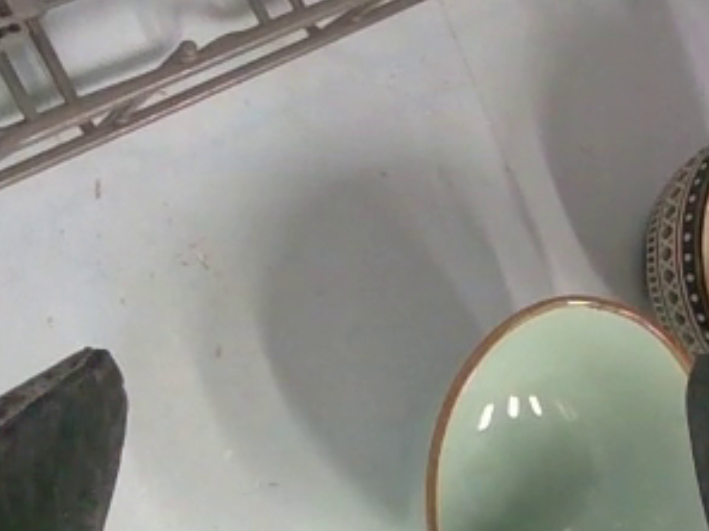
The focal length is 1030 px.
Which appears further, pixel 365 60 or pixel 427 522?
pixel 365 60

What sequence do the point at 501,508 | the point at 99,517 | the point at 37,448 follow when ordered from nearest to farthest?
the point at 37,448, the point at 99,517, the point at 501,508

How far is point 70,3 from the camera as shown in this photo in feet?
1.05

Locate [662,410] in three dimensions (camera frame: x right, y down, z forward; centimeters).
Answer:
(10.6, 5.0, 34.9)

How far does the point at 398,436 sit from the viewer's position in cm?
35.9

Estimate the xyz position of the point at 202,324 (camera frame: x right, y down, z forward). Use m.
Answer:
(-0.048, 0.018, 0.330)

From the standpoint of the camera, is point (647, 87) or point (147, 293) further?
point (647, 87)

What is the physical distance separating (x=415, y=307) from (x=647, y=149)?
137 millimetres

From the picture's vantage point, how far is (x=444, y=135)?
38.2 centimetres

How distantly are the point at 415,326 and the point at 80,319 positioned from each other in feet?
0.39

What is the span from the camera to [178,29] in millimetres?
335

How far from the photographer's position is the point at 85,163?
12.52 inches

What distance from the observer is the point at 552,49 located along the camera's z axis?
41.2 cm

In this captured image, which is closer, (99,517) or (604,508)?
(99,517)

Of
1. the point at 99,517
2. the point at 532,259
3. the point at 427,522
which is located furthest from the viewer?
the point at 532,259

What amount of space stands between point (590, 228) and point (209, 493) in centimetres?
18.6

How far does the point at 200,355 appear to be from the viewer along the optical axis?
1.077 feet

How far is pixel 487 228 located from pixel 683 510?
0.403 feet

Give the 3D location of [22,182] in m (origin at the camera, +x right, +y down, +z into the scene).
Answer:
(-0.097, -0.025, 0.309)

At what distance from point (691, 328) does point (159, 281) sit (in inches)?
7.43

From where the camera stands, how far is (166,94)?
33.0cm

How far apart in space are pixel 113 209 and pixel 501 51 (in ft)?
0.55

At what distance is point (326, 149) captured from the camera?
358 mm
